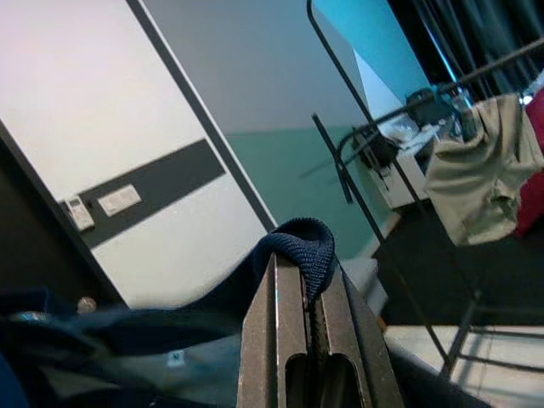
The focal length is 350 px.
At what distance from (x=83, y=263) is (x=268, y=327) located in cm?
129.9

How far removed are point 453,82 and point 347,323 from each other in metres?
0.803

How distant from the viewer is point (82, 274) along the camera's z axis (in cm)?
116.3

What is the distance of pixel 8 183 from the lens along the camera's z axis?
114.2 cm

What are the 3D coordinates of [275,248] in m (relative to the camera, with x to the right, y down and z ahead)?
(0.001, 0.013, 0.090)

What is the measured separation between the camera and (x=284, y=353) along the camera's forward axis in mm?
70

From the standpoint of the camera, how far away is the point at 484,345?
988mm

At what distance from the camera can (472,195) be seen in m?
0.767

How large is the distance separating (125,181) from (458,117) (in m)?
1.179

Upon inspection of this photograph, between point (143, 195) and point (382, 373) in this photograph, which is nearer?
point (382, 373)

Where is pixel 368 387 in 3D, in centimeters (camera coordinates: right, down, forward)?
(1.8, 3.5, 6.3)

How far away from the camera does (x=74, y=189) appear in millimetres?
1250

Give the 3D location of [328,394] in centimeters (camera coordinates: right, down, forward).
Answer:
(1.2, 4.2, 7.3)

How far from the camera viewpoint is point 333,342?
0.228 ft

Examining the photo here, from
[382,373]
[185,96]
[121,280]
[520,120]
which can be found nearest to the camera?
[382,373]

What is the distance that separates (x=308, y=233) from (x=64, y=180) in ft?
4.528

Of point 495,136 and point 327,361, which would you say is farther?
point 495,136

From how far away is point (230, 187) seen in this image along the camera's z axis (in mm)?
1620

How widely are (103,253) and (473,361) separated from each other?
4.039ft

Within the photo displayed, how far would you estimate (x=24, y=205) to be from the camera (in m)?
1.144

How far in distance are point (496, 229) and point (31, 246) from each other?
1359mm

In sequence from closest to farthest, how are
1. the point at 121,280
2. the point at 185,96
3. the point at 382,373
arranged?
the point at 382,373 < the point at 121,280 < the point at 185,96

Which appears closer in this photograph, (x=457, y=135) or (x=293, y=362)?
(x=293, y=362)
